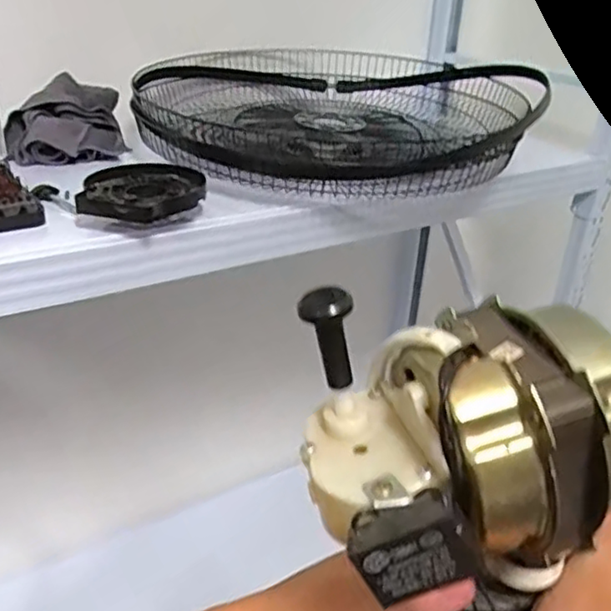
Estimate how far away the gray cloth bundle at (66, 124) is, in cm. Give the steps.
Opposite edges: (5, 148), (129, 148)
Actual size ≈ 15.6 cm
Size in pixels = 129 - 5 = 124 px
Focal length ≈ 650 px
Distance from the camera = focal length * actual size / size in pixels = 650 * 15.6 / 124 = 81.8 cm
